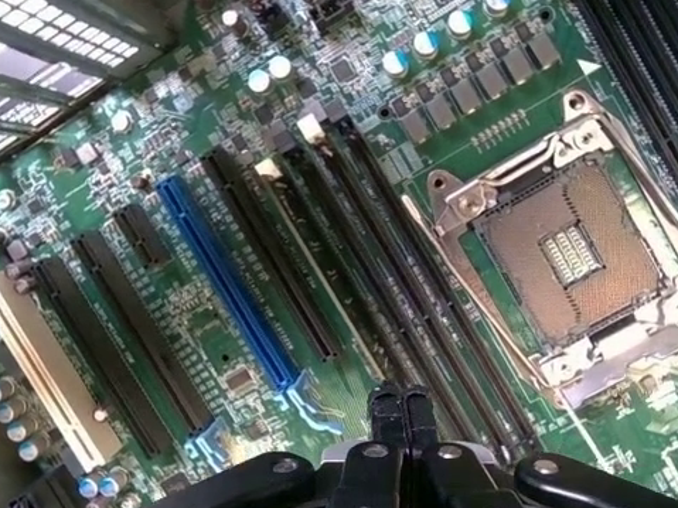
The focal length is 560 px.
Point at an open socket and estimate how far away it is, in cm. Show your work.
Pixel: (564, 259)
Edge pixels: (513, 156), (646, 355)
Apparent size = sqrt((646 - 513)^2 + (355 - 156)^2) = 239 px
Physical size: about 8.4 cm
Depth = focal length * physical size / apparent size = 560 * 8.4 / 239 = 19.7 cm
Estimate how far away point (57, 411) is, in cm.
21.3
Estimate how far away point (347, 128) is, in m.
0.192
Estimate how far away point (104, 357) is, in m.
0.219
